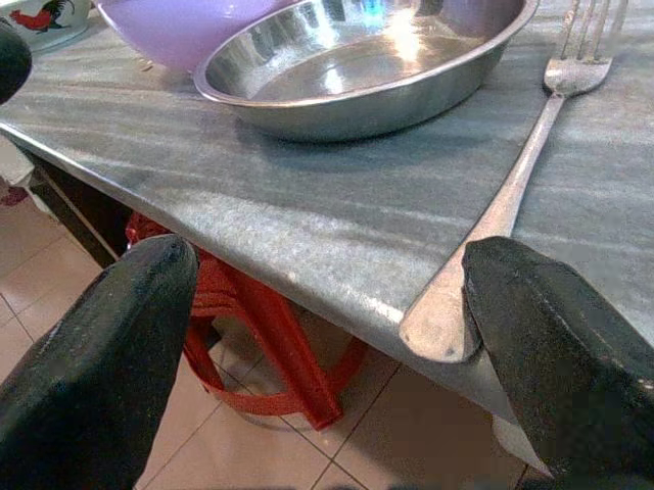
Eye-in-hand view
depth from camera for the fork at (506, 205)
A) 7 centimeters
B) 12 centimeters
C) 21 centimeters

B

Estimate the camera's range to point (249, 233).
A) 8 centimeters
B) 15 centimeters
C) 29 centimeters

B

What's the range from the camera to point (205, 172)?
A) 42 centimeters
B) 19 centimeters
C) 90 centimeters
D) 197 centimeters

B

